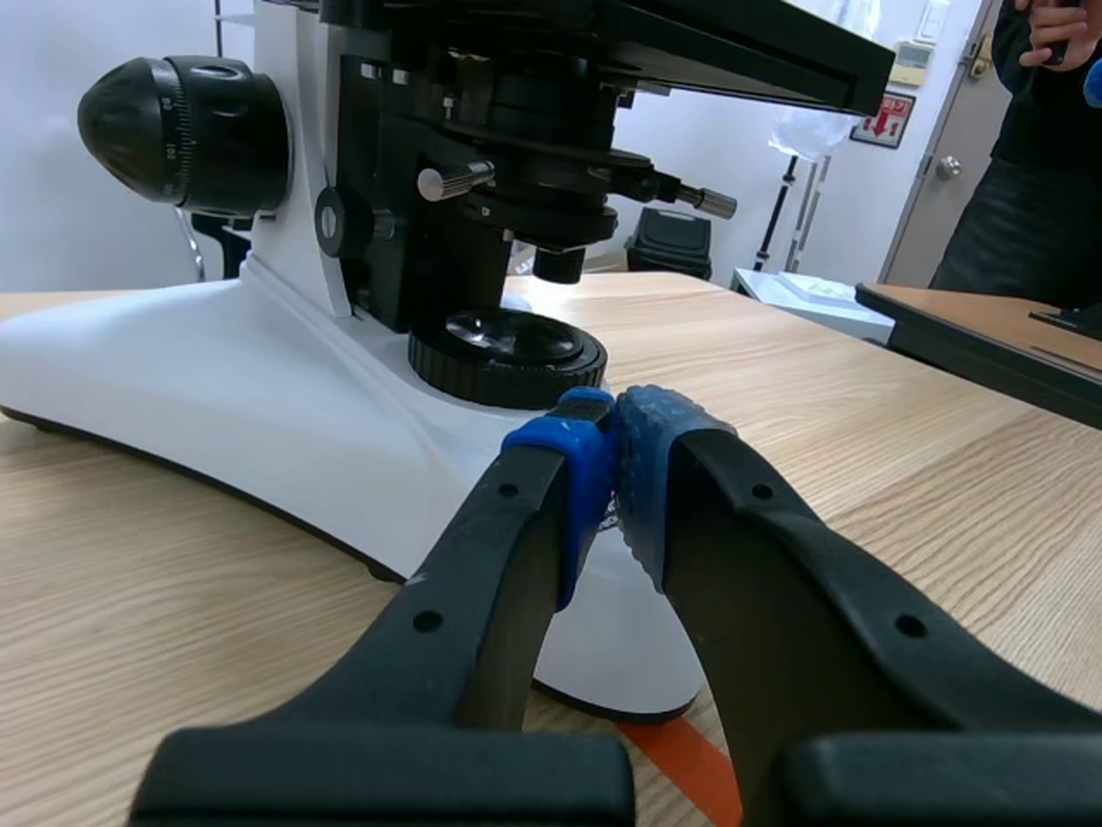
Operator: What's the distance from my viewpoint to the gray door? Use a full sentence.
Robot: The camera is separated from the gray door by 97.6 inches.
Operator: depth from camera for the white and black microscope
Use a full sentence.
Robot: The white and black microscope has a depth from the camera of 8.6 inches.
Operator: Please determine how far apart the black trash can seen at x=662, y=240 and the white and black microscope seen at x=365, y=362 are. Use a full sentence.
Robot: The 3D distance between the black trash can seen at x=662, y=240 and the white and black microscope seen at x=365, y=362 comes to 81.7 inches.
